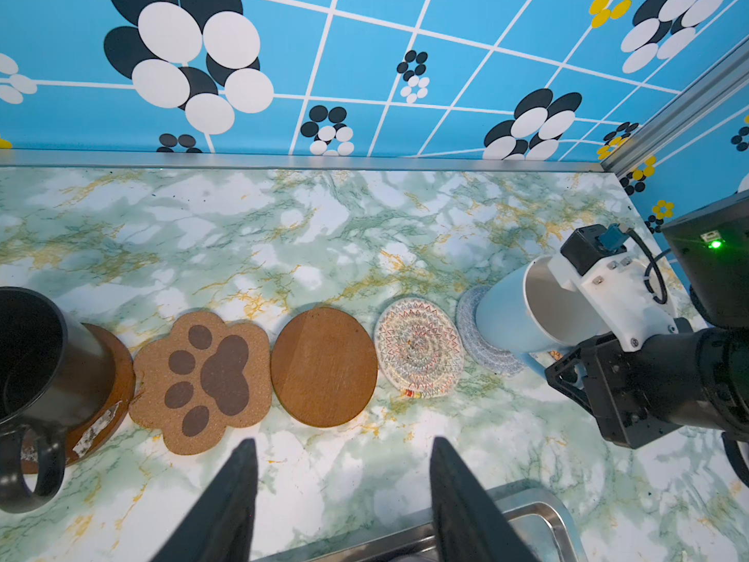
camera range to the brown disc coaster at x=326, y=370: 34.8 centimeters
the brown disc coaster at x=326, y=370 width, estimated: 10.8 centimeters
the grey-blue coaster at x=491, y=357 depth value: 40.0 centimeters
object width the paw-print coaster at x=202, y=372: 11.9 centimeters
the paw-print coaster at x=202, y=372 depth from viewpoint: 32.5 centimeters
